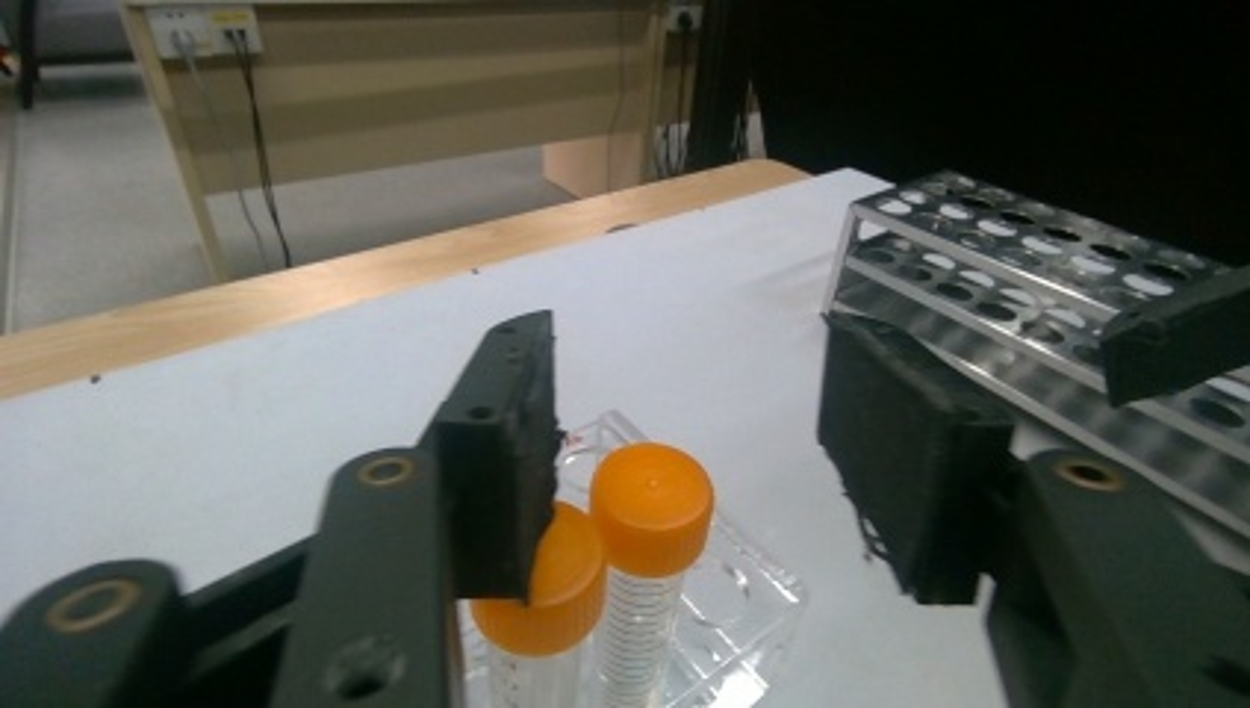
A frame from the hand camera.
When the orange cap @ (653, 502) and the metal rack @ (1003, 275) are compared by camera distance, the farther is the metal rack.
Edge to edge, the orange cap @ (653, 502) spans 2.0 cm.
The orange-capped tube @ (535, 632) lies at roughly 7.8 cm from the camera.
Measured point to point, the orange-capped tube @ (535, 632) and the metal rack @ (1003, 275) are 29.3 cm apart.
